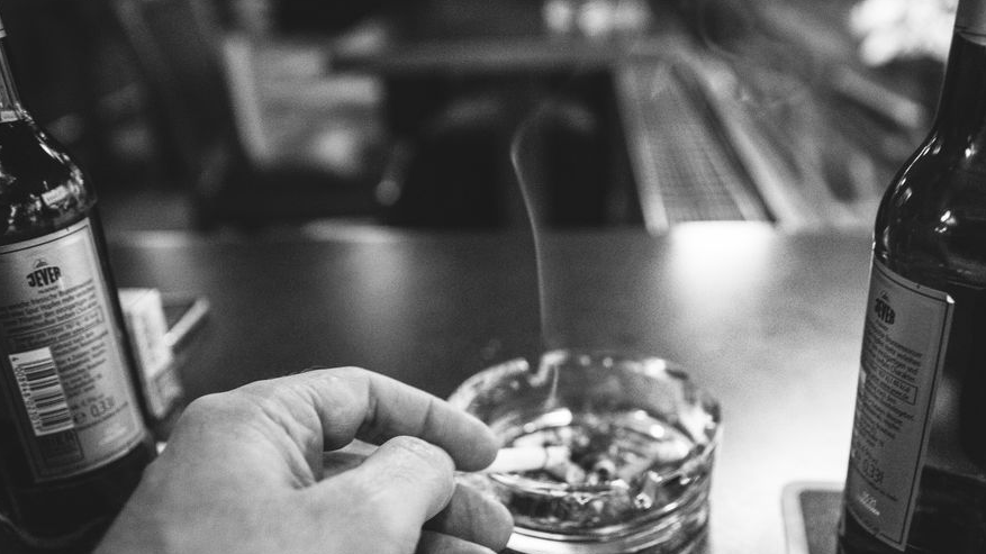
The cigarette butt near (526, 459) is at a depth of 41 cm.
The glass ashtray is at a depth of 42 cm.
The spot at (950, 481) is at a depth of 34 cm.
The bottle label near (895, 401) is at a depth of 33 cm.
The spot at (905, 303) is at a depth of 32 cm.
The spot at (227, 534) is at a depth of 28 cm.
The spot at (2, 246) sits 34 cm from the camera.
